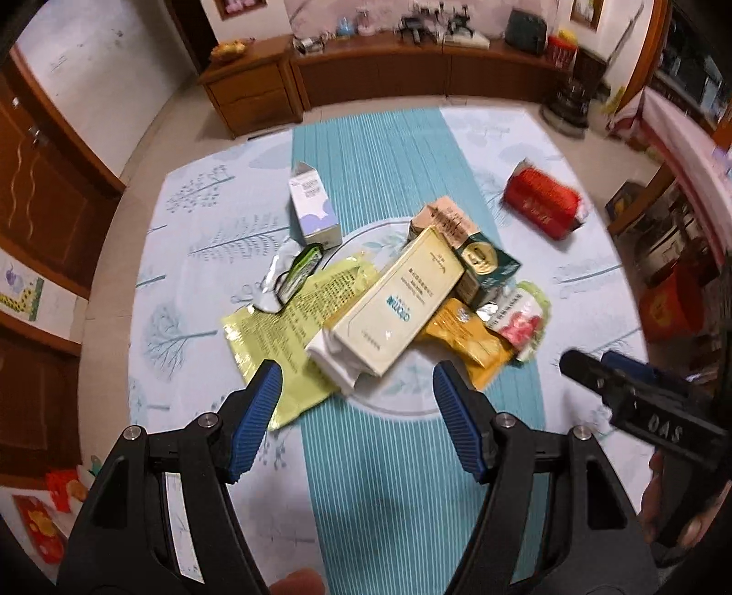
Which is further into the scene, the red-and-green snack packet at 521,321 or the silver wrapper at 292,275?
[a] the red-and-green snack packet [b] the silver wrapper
[b] the silver wrapper

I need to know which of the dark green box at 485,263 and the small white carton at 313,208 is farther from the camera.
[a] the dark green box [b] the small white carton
[b] the small white carton

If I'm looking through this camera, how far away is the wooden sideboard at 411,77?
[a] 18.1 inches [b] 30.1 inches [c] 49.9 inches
[c] 49.9 inches

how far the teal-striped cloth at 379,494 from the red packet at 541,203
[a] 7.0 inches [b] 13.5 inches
[b] 13.5 inches

